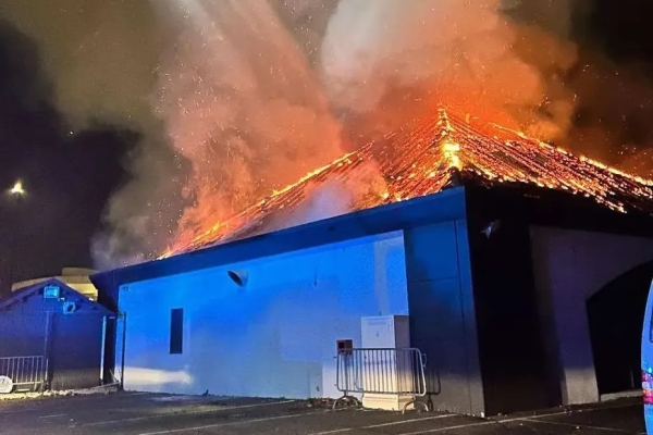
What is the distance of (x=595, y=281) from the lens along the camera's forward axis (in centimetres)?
1082

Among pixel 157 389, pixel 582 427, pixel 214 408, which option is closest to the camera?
pixel 582 427

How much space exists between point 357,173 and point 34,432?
853 cm

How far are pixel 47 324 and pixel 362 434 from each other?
12487 millimetres

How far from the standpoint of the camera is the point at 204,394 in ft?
46.2

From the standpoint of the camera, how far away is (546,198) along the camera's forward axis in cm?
1005

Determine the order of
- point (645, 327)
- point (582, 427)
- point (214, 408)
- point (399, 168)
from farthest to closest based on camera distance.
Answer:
point (399, 168), point (214, 408), point (582, 427), point (645, 327)

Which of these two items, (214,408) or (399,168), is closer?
(214,408)

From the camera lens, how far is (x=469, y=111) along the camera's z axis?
56.0 feet

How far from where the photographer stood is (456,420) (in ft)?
27.8

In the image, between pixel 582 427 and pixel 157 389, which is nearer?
pixel 582 427

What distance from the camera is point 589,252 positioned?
426 inches

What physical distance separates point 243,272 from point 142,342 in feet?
16.5

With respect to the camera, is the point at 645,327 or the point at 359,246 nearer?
the point at 645,327

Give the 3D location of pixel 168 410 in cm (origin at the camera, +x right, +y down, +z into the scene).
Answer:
(-294, 359, 1084)

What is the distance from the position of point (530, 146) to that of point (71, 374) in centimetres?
1443

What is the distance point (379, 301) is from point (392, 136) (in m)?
7.33

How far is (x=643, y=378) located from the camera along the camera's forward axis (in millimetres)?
4457

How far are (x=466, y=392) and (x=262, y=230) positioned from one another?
19.5ft

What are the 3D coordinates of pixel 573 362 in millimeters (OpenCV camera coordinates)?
(4270, 2517, 10117)

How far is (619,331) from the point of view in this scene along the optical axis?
11.4m

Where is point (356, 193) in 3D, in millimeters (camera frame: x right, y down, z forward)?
(647, -529, 12617)

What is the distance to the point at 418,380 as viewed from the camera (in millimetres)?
9703
